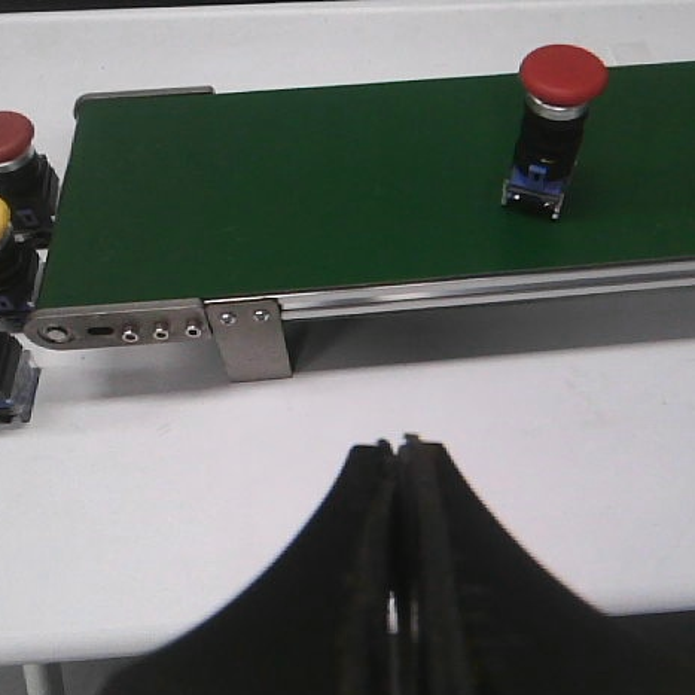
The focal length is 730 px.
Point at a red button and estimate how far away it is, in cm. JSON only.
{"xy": [564, 75], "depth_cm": 31.7}
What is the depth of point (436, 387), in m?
0.40
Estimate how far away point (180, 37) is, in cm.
57.7
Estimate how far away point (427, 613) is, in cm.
7.5
